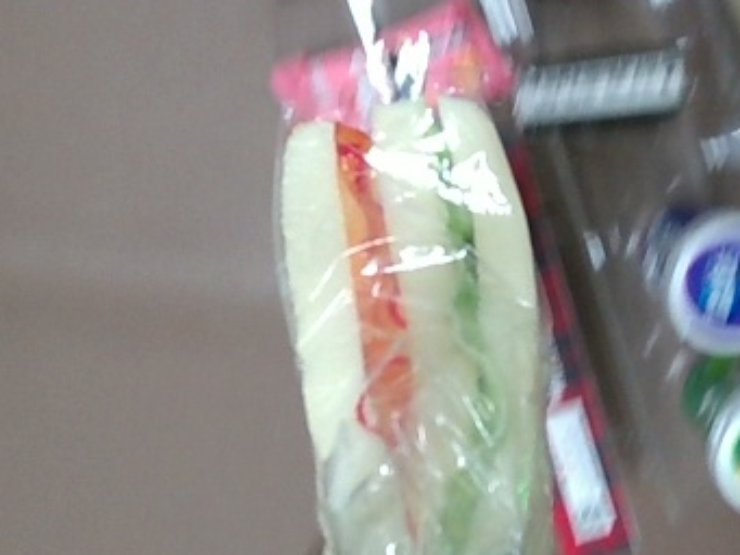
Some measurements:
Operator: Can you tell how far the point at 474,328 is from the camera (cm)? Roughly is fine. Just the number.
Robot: 16
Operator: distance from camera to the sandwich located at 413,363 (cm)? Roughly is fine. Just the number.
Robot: 15
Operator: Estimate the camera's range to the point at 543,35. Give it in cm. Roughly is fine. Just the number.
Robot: 48
